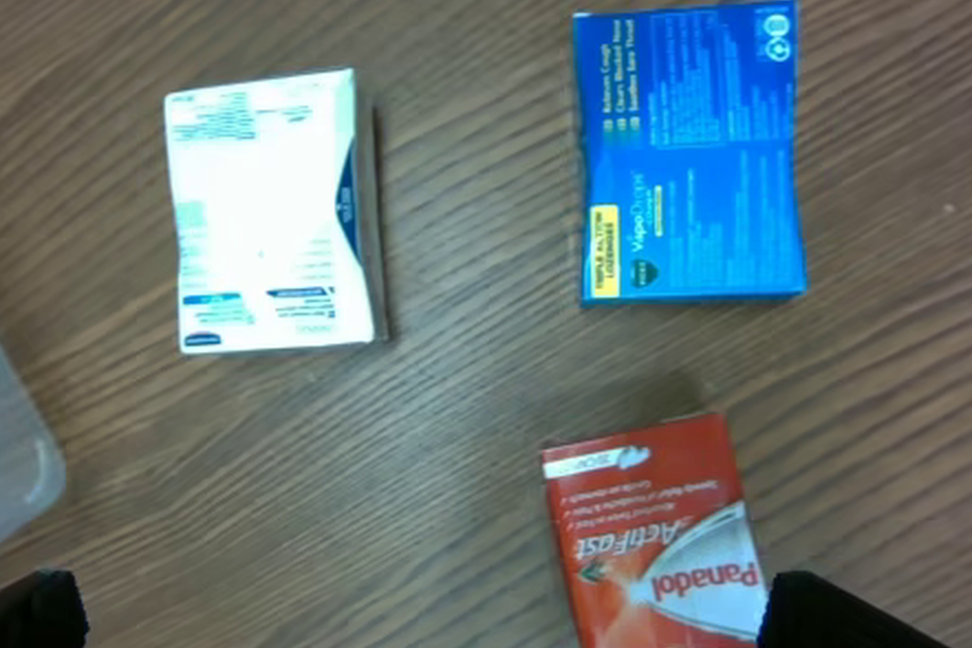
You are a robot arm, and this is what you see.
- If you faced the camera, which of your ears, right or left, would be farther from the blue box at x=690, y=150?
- Right.
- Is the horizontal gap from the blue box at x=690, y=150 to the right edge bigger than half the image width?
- No.
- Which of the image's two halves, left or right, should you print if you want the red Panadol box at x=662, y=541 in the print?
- Right.
